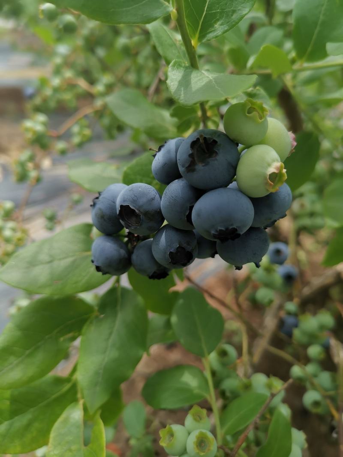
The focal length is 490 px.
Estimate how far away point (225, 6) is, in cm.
13.7
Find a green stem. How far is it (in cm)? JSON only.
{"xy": [212, 400], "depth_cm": 20.1}
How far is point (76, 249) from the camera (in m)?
0.183
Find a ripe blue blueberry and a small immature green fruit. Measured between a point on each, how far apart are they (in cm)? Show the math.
Ripe blue blueberry: pixel (208, 159), depth ≈ 12.8 cm
Small immature green fruit: pixel (260, 171), depth ≈ 12.5 cm
Offset across the image ≈ 1.4 cm
Depth offset = 12.8 - 12.5 = 0.3 cm
Total distance = √(offset across the image² + depth offset²) = √(1.4² + 0.3²) = 1.4 cm
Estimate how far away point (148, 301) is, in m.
0.196
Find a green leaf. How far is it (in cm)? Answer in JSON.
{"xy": [111, 345], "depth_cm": 17.4}
